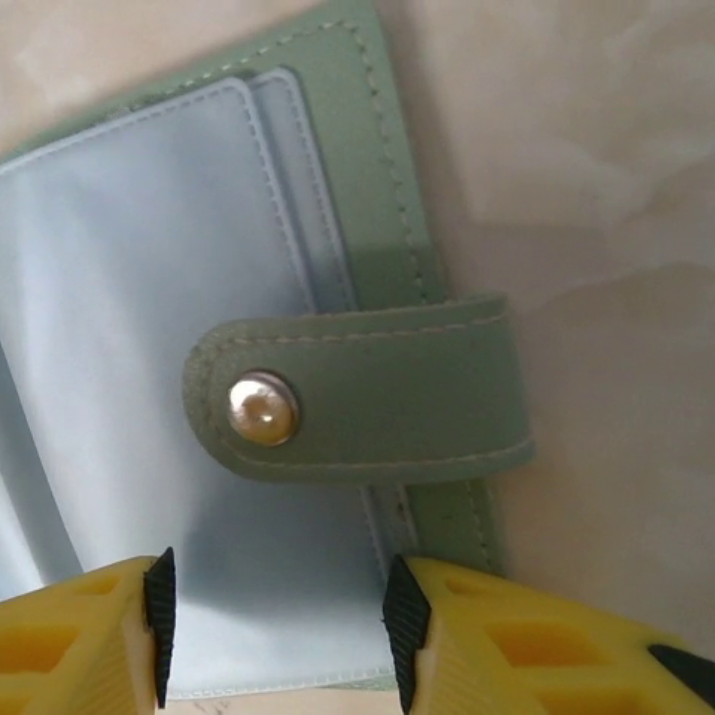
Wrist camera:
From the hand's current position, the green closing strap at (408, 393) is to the right.
